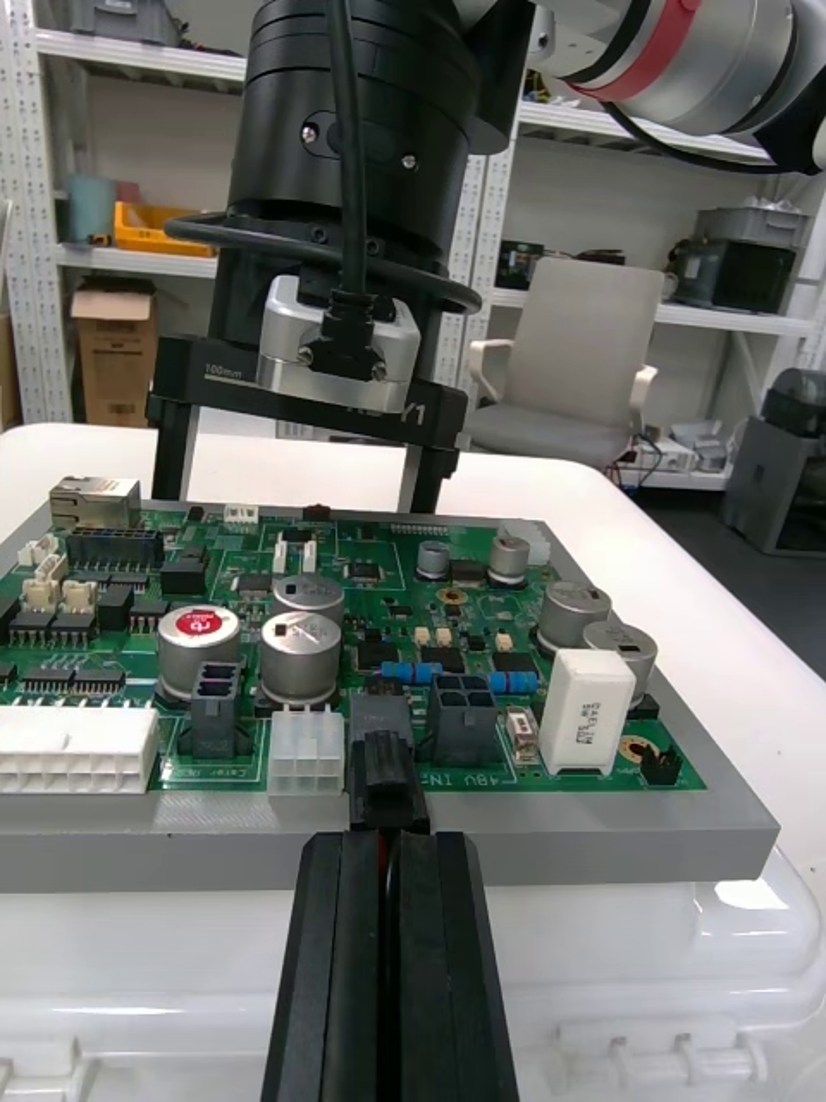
Question: What's the actual width across the white header, in centimeters?
Answer: 1.4 centimeters

Question: How far do you reckon the white header at [308, 753] is from the harness plug at [382, 786], in centimeters?
Answer: 2.1 centimeters

Question: distance from camera to the white header, in centimeters?
Answer: 12.5 centimeters

